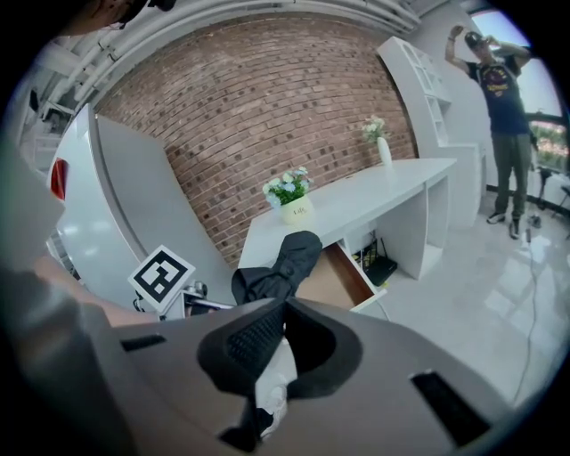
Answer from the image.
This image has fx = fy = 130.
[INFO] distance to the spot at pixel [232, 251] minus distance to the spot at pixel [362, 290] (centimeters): 53
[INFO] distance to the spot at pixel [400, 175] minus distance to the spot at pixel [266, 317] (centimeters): 44
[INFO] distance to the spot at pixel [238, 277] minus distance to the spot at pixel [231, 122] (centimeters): -53
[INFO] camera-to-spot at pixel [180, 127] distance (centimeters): 63
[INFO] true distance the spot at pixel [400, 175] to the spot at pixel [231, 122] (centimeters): 102
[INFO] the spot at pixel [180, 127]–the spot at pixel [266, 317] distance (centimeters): 114
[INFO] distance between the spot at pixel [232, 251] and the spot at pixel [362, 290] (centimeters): 86
